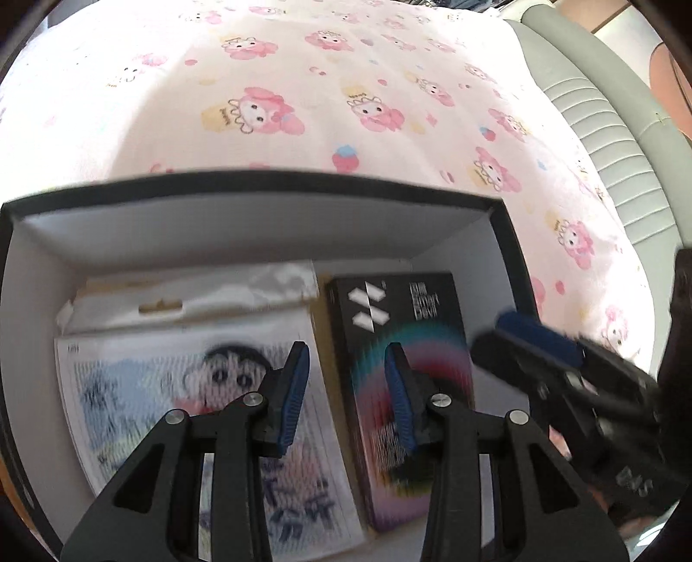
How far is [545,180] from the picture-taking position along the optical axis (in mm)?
318

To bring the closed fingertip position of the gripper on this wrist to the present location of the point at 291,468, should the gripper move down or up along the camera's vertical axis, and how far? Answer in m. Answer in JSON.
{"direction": "down", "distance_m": 0.065}

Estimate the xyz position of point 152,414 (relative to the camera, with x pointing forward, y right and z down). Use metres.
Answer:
(0.099, -0.099, 0.067)

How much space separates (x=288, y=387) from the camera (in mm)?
89

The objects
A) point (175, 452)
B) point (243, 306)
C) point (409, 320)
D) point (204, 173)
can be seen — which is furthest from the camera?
point (409, 320)

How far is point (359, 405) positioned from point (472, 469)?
0.321ft

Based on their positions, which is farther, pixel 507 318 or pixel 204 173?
pixel 507 318

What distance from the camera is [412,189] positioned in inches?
4.69

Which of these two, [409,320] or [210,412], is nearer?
[210,412]

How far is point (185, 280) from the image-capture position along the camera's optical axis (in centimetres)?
13.4

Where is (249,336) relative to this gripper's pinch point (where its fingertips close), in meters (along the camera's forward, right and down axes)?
(0.001, -0.049, -0.007)

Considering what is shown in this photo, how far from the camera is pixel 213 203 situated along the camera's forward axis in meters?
0.093

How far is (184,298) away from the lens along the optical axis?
0.129 meters

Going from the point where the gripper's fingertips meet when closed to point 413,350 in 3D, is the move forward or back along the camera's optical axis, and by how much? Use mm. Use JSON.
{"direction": "forward", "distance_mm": 33}

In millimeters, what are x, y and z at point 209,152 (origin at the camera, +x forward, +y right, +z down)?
(178, -110, -108)

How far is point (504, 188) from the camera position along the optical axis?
0.306 metres

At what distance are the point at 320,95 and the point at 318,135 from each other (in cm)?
7.7

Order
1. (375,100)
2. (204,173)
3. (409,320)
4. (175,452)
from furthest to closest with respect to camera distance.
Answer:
(375,100) → (409,320) → (204,173) → (175,452)

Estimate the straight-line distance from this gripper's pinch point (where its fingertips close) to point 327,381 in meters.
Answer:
0.025

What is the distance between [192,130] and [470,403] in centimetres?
32.4

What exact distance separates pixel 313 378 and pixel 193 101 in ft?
0.875

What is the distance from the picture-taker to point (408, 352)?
6.37 inches

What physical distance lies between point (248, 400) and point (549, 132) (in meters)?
0.723

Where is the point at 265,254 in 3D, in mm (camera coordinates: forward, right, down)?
(147, -45, -17)

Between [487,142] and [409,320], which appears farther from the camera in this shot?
[487,142]

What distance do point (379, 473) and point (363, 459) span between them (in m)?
0.016

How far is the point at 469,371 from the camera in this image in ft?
0.591
